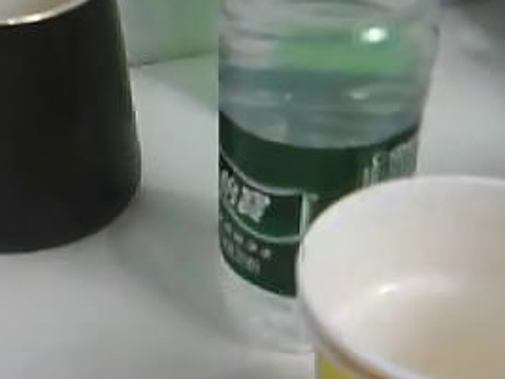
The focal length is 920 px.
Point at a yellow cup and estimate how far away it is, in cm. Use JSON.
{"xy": [485, 312], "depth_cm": 21.8}
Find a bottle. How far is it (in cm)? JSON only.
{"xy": [328, 0], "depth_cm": 22.6}
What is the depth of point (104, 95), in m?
0.323
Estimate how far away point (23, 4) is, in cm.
35.6
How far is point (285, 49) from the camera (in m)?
0.231
